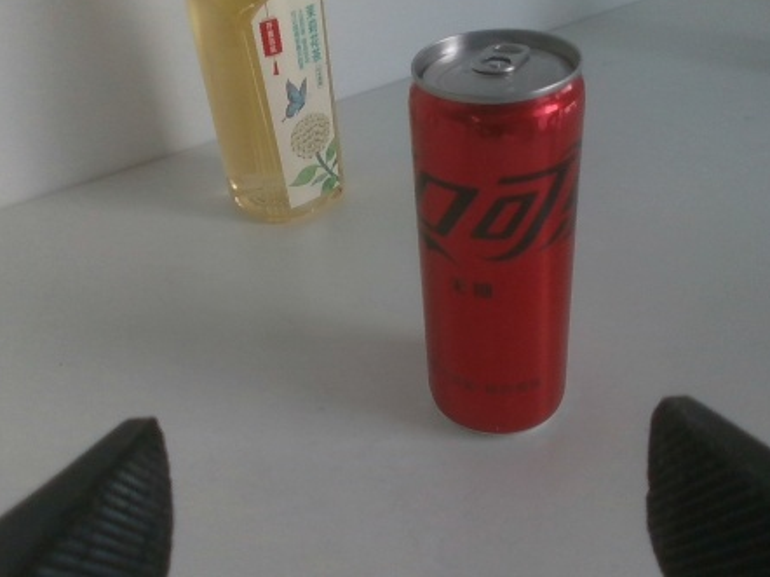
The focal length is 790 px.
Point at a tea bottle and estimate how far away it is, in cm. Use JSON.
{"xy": [272, 91], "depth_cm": 41.8}
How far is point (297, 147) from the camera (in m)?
0.443
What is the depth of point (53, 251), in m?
0.451
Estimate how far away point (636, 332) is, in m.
0.352
